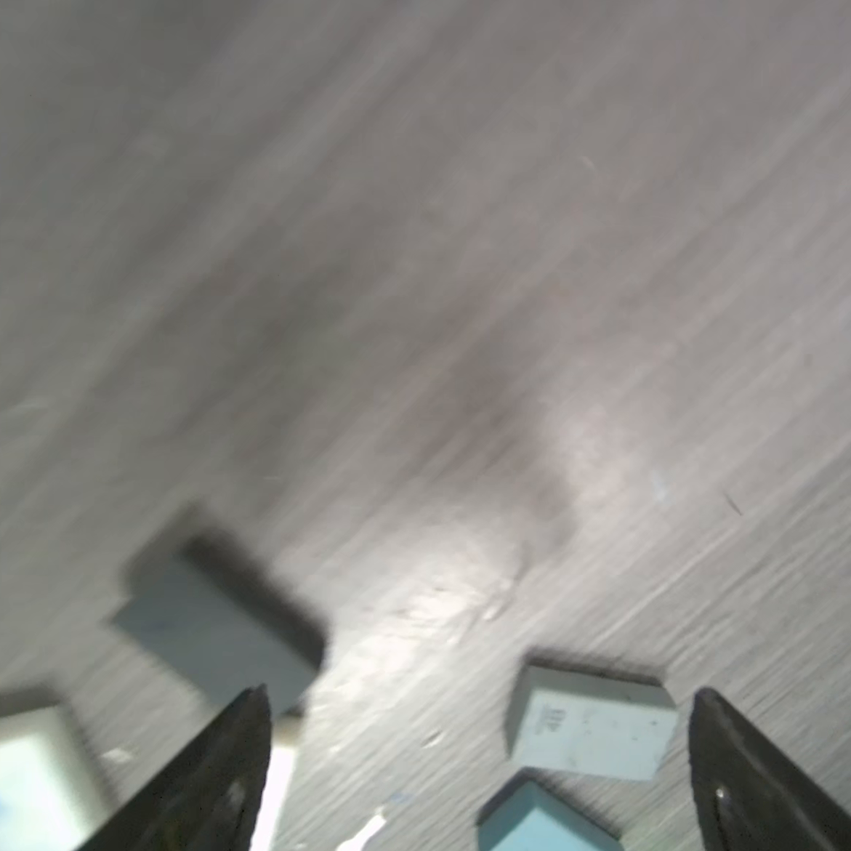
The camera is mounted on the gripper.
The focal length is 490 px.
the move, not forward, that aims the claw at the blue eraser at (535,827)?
Right by 1.3 centimetres, down by 7.6 centimetres
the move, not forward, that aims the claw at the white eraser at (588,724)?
Right by 2.7 centimetres, down by 4.1 centimetres
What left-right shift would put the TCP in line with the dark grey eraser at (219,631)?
Left by 6.7 centimetres
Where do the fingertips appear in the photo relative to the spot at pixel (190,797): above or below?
Above
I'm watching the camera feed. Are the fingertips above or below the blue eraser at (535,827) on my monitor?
Above
